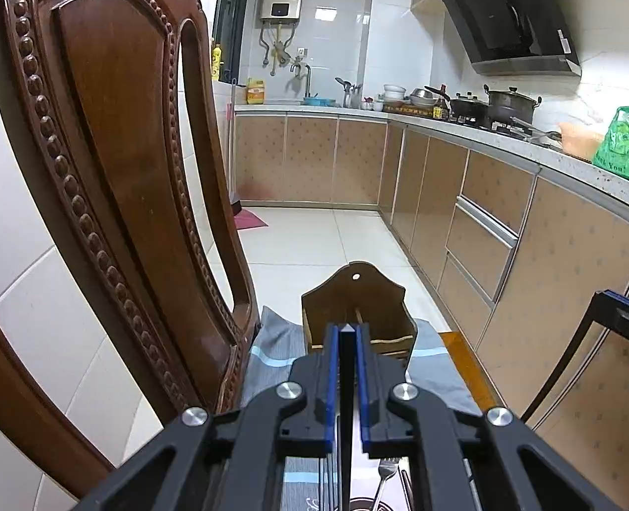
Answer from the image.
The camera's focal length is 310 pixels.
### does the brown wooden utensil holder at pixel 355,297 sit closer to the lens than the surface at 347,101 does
Yes

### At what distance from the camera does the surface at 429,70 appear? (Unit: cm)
Close to 198.7cm.

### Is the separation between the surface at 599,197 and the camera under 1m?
Yes

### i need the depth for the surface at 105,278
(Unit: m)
That's 0.169m.

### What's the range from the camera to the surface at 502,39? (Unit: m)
It's about 1.080m away.

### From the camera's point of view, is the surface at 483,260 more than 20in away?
Yes

